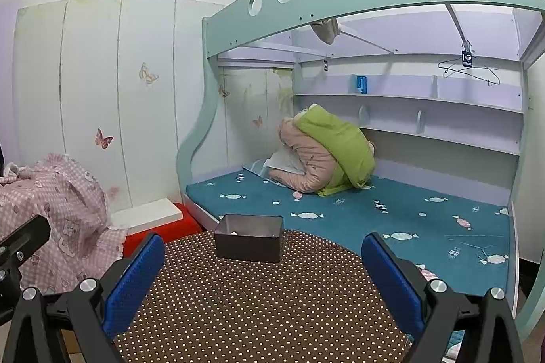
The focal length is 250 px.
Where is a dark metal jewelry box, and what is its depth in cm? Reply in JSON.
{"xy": [249, 237], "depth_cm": 49.5}
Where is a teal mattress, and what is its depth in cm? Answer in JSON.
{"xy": [402, 216], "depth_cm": 114.3}
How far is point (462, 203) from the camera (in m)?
1.145
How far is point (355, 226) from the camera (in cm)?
112.5
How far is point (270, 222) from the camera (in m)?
0.578
